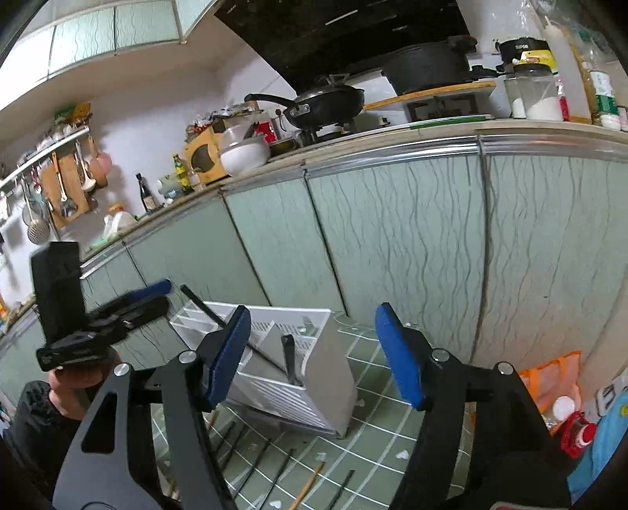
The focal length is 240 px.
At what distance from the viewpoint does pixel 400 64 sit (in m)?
0.51

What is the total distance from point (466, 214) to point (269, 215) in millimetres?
608

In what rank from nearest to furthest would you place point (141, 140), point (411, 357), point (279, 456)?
1. point (411, 357)
2. point (279, 456)
3. point (141, 140)

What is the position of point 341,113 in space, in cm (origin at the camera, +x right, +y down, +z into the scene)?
(10.6, -48.4, 74.7)

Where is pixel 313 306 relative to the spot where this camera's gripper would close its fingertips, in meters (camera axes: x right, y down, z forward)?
(0.008, 0.181, 0.800)

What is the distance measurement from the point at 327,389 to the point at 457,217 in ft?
1.38

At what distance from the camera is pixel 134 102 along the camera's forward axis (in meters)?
0.95

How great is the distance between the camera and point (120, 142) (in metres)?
0.95

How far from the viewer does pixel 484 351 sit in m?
0.52

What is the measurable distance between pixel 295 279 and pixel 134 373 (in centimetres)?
84.5

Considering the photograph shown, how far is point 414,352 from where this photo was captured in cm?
8.4

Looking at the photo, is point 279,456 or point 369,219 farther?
point 369,219

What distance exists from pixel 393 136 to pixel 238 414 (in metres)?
0.60

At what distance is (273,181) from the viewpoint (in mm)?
721

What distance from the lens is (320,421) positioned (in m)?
0.23

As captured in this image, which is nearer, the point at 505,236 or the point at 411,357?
the point at 411,357

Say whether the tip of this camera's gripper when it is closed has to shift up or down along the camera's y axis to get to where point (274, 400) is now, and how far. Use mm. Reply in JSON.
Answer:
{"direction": "down", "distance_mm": 136}

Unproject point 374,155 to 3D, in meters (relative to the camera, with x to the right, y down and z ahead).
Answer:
(0.139, -0.209, 0.490)

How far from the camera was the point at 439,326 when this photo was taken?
60.0 centimetres

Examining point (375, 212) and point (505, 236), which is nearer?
point (505, 236)

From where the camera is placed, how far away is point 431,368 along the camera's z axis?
74 mm

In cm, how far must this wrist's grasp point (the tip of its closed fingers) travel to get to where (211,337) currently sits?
5.6

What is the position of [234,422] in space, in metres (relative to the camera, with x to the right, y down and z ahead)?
(-0.128, 0.286, 0.313)

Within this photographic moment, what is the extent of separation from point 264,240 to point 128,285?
1.788 ft

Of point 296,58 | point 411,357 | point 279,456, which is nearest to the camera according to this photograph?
point 411,357

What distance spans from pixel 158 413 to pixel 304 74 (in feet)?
4.43

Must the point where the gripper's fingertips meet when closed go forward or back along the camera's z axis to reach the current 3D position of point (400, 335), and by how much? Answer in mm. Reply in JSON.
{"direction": "back", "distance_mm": 32}
